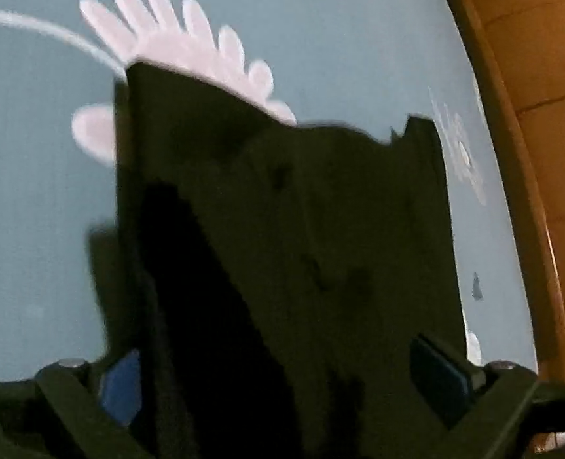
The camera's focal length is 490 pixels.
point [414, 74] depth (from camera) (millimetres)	544
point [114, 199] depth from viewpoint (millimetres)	153
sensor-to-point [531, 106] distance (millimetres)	957
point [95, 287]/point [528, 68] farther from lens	point [528, 68]
